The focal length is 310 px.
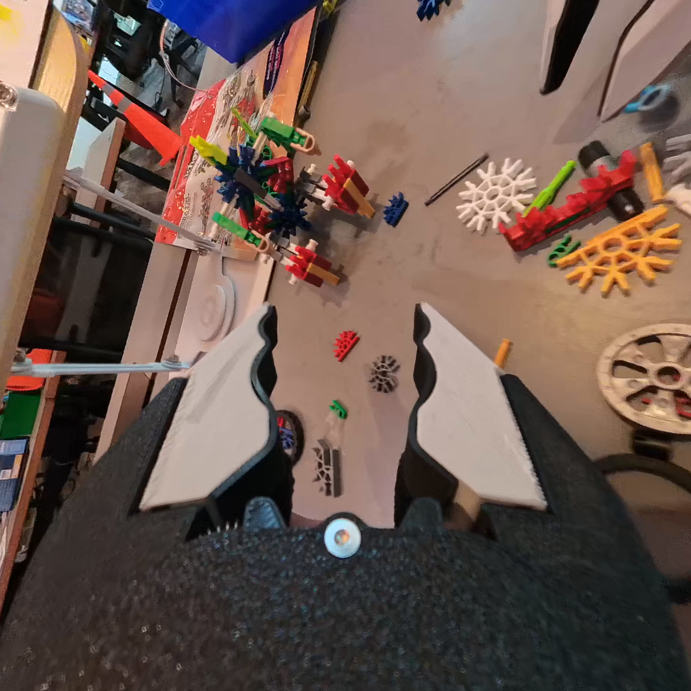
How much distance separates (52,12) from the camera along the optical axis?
0.625 ft

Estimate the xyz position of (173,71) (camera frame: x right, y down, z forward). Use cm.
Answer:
(-169.8, -271.3, 303.9)

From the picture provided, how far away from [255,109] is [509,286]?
13.89 inches

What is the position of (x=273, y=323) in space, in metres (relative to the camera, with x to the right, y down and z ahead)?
(-0.028, -0.009, 0.124)

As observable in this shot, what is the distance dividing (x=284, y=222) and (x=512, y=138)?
16.2 cm

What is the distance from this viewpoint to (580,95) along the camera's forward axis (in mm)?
144

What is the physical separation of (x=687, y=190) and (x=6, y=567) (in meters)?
2.293

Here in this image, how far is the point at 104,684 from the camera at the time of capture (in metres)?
0.039

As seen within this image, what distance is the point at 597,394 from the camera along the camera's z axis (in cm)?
12.5

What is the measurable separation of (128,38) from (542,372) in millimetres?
4676

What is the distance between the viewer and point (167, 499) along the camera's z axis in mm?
62

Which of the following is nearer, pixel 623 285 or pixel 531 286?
pixel 623 285

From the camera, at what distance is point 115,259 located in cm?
117.6

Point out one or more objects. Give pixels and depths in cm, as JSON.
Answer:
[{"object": "green clip", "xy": [338, 409], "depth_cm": 20.9}, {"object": "blue bin", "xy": [235, 2], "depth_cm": 33.4}, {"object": "small red connector", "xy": [346, 344], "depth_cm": 21.4}, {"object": "grey table", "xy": [440, 99], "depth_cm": 19.6}, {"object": "grey connector", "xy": [384, 373], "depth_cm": 19.2}, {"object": "colourful rod-and-connector model", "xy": [267, 200], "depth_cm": 22.3}]

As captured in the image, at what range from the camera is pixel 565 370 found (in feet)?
0.437

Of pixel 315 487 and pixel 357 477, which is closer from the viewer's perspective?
pixel 357 477

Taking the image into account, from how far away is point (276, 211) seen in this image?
0.236 metres
